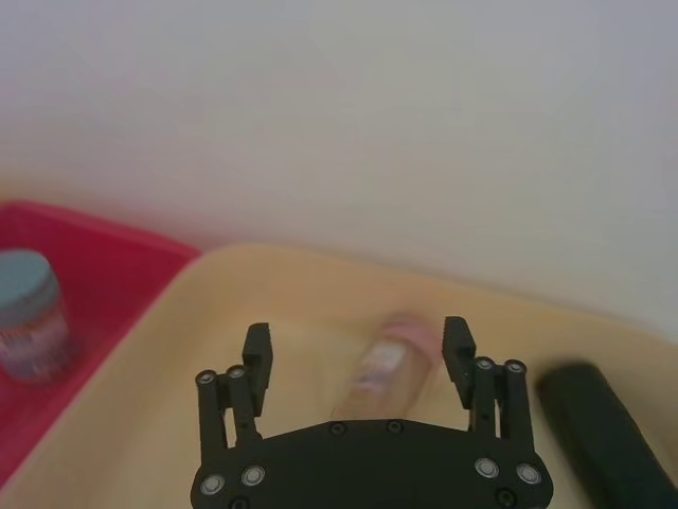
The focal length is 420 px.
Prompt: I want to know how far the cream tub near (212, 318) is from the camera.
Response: approximately 30.7 cm

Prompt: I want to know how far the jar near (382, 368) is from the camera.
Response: approximately 27.2 cm

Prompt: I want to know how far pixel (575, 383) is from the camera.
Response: approximately 26.9 cm

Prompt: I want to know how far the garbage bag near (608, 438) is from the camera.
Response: approximately 24.5 cm

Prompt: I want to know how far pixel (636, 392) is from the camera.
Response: approximately 27.7 cm

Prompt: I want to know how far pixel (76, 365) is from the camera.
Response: approximately 28.7 cm

